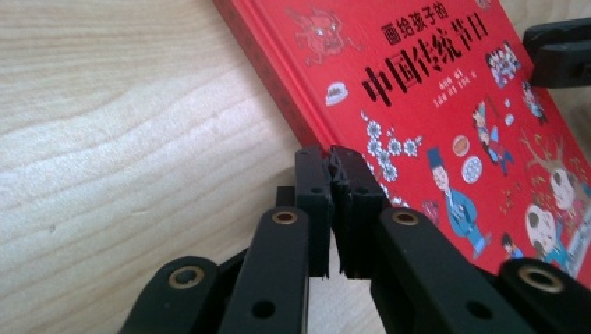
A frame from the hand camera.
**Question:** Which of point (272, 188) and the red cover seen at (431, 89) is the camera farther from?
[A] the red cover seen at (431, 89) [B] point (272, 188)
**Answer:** [A] the red cover seen at (431, 89)

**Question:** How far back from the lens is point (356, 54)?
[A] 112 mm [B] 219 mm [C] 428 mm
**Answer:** [A] 112 mm

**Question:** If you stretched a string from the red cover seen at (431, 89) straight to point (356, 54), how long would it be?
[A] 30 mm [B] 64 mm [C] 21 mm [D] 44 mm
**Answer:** [D] 44 mm

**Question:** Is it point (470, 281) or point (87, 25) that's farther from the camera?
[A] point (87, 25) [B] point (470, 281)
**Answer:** [A] point (87, 25)

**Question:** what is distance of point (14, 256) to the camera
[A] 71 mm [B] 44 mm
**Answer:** [A] 71 mm

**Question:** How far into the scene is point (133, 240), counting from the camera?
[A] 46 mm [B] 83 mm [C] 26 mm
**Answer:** [B] 83 mm

